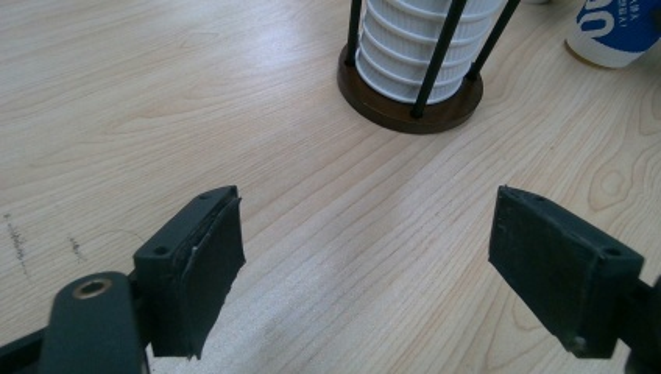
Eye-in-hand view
- How much is the distance from the spot at (197, 80) to the blue-printed cup located at (616, 30)? Use a full sentence.
- The vector from the spot at (197, 80) to the blue-printed cup located at (616, 30) has a length of 33.0 cm.
- Could you estimate how far the blue-printed cup located at (616, 30) is from the camera? Use a full sentence.
- From the viewpoint of this photo, the blue-printed cup located at (616, 30) is 27.1 cm away.
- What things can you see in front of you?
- A wooden table with a white ribbed cylinder on a dark round base with black rods, a blue and white paper cup, and black gripper fingers.
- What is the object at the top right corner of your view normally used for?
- Holding drinks
- What is the depth value of the spot at (102, 159)? Use a full sentence.
- From the lens, the spot at (102, 159) is about 19.0 cm away.
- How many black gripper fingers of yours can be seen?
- Two
